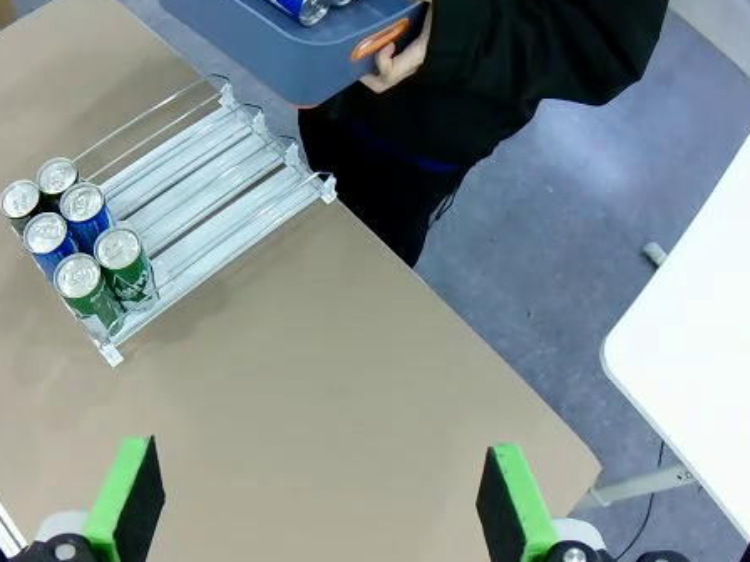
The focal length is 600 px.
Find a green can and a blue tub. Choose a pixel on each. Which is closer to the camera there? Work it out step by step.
Green can: pixel (119, 251), depth ~ 62.0 cm
Blue tub: pixel (305, 62), depth ~ 53.4 cm
Comparison: 53.4 < 62.0
Closer to the camera: blue tub
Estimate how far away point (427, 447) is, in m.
0.695
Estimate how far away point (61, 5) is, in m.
0.970
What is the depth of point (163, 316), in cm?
74.2
